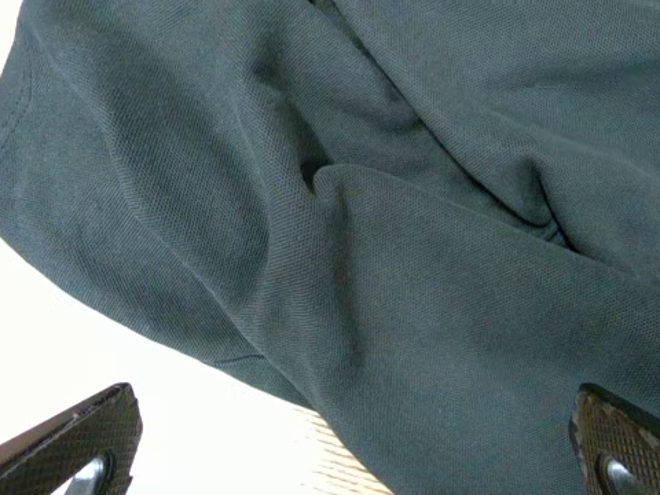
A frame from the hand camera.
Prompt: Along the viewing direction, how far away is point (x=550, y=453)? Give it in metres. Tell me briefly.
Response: I'd estimate 0.148 m.

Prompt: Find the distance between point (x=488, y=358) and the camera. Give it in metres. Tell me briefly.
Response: Somewhere near 0.148 m.

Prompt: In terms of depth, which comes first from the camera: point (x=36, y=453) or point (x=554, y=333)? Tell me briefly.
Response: Point (x=36, y=453) is closer.

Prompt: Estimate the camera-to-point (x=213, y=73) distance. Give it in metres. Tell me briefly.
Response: It's about 0.154 m away.

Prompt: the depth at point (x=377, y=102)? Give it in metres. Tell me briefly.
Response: Close to 0.156 m.

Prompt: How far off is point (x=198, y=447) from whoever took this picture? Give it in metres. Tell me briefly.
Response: The camera is 0.169 m from point (x=198, y=447).

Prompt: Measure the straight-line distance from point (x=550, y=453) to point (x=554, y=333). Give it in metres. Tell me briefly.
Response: 0.042 m or so.

